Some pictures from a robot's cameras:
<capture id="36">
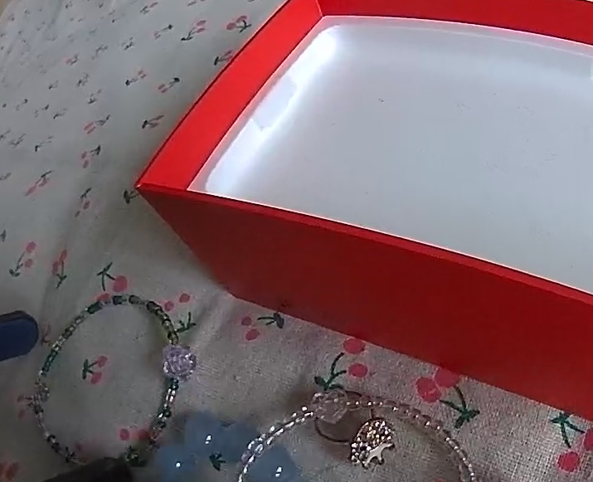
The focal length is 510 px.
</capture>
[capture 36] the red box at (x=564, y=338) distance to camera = 7.9 centimeters
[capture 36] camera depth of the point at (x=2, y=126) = 31.8 centimeters
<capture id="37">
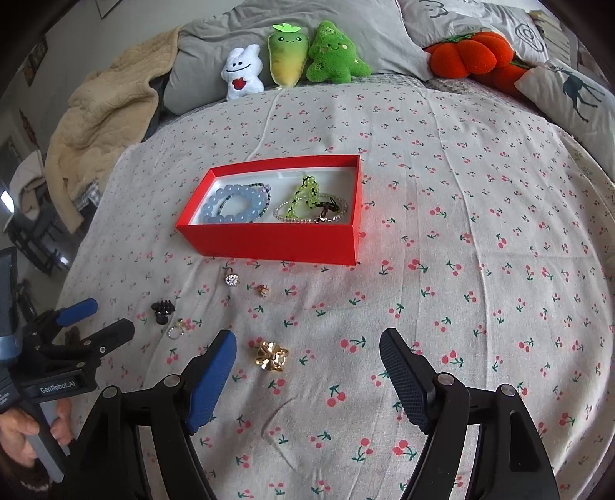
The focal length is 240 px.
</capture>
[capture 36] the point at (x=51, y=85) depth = 32.2 centimeters
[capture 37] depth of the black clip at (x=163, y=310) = 20.9 centimeters
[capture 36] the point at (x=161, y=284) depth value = 16.8 centimeters
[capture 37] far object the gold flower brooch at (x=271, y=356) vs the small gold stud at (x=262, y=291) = The small gold stud
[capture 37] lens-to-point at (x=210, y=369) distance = 8.0 centimeters
